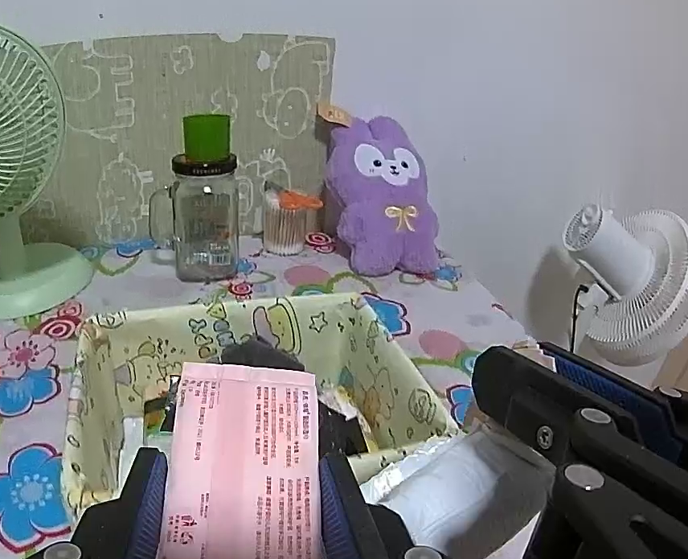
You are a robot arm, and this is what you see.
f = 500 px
depth to the flat pink packet located at 245,521: 0.103 metres
viewer distance to the cotton-swab cup located at 287,224: 0.623 metres
the green lid located at 207,138 distance from lens: 0.496 metres
the purple plush located at 386,195 distance from viewpoint: 0.606 metres
distance camera to the yellow cartoon-print fabric box located at 394,368: 0.296 metres
the surface at 188,476 distance to camera: 0.108 metres
dist the flat pink packet located at 245,521 to the purple plush located at 386,195: 0.533 metres
